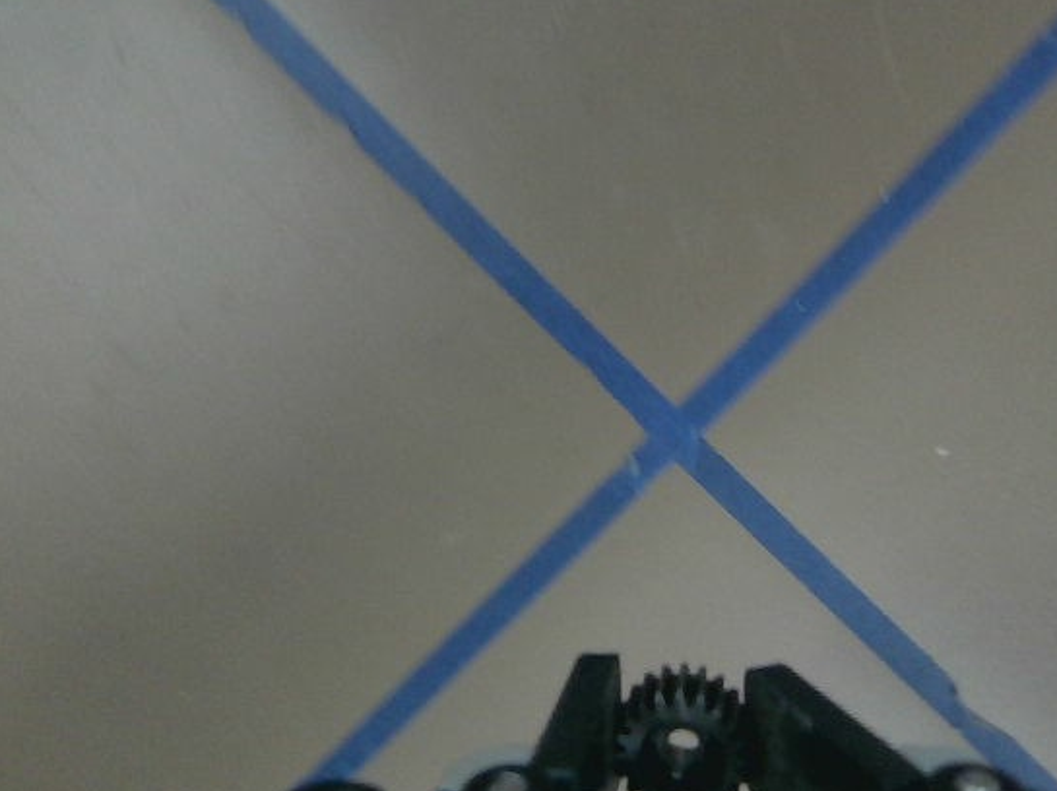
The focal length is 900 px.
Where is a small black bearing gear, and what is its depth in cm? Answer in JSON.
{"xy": [679, 749], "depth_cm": 13.2}
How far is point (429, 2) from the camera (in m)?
0.23
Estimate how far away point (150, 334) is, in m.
0.25
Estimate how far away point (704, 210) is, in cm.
23.5
